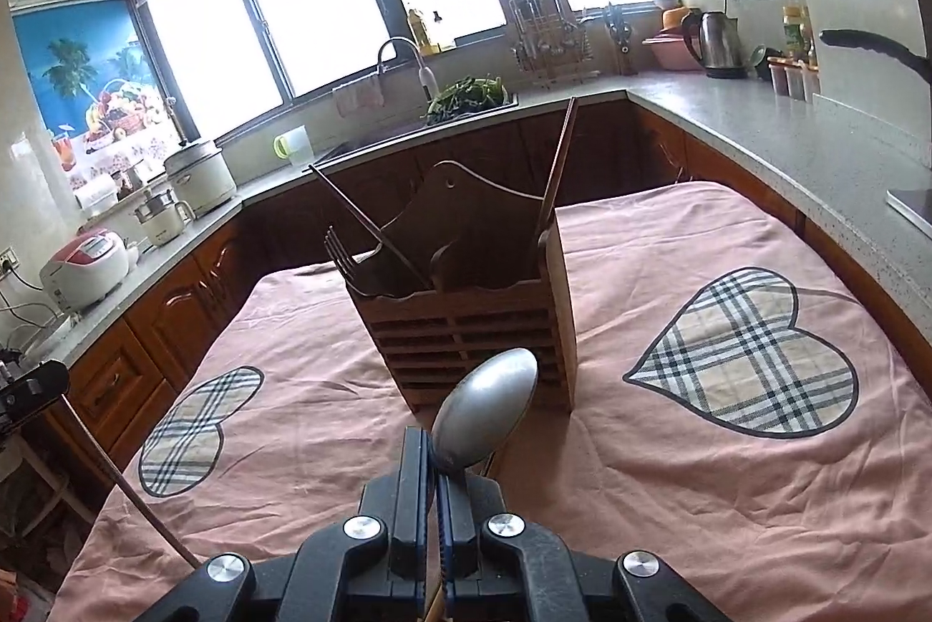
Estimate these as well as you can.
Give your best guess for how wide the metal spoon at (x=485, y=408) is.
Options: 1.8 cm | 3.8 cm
1.8 cm

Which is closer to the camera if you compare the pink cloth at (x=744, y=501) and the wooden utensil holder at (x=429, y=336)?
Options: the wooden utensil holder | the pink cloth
the pink cloth

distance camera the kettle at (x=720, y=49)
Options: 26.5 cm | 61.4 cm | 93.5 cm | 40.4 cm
93.5 cm

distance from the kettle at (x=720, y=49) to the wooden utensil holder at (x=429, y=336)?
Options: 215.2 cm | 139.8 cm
139.8 cm

